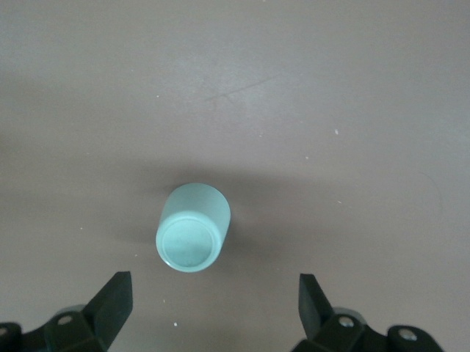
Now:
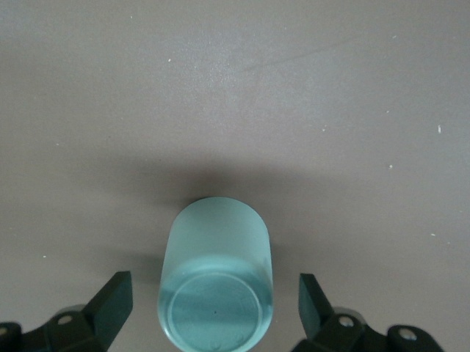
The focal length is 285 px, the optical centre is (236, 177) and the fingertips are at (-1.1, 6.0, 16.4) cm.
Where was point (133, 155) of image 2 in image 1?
[136, 157]
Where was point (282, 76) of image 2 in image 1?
[231, 103]
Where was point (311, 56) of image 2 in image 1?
[250, 88]
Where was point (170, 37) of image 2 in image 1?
[158, 82]
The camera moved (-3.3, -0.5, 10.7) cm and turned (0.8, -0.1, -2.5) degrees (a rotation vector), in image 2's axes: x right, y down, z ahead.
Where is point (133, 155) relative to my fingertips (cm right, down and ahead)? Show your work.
In image 1: (136, 157)
Lens distortion: small
Corrected for the turn = (136, 157) rotated by (-0.8, 0.1, 2.5) degrees = (138, 157)
Disparity in x = 138 − 133 = 5 px, too small to triangulate
Depth ≈ 20.3 cm
Right of the camera = (x − centre x) × depth ÷ focal length = (133 − 236) × 20.3 ÷ 285 = -7.3 cm
Down from the camera = (y − centre y) × depth ÷ focal length = (155 − 177) × 20.3 ÷ 285 = -1.6 cm
From the fingertips = (right, down, depth) − fingertips = (-7.3, -1.6, 20.3) − (-1.1, 6.0, 16.4) = (-6.2, -7.6, 3.9) cm
Between the fingers? no
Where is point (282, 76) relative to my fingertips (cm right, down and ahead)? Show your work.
In image 1: (231, 103)
Lens distortion: small
Corrected for the turn = (231, 103) rotated by (-0.8, 0.1, 2.5) degrees = (235, 107)
Disparity in x = 235 − 282 = -47 px
Pixels from centre = 235 − 236 = -1 px
Depth = (focal length × move right − pixels from centre × move ahead) ÷ disparity = (285 × (-3.3) − (-1) × 10.7) ÷ (-47) = (-940.5 − (-10.7)) ÷ (-47) = -929.8 ÷ (-47) = 19.8 cm
Right of the camera = (x − centre x) × depth ÷ focal length = (282 − 236) × 19.8 ÷ 285 = 3.2 cm
Down from the camera = (y − centre y) × depth ÷ focal length = (76 − 177) × 19.8 ÷ 285 = -7.0 cm
From the fingertips = (right, down, depth) − fingertips = (3.2, -7.0, 19.8) − (-1.1, 6.0, 16.4) = (4.3, -13.0, 3.4) cm
Between the fingers? no
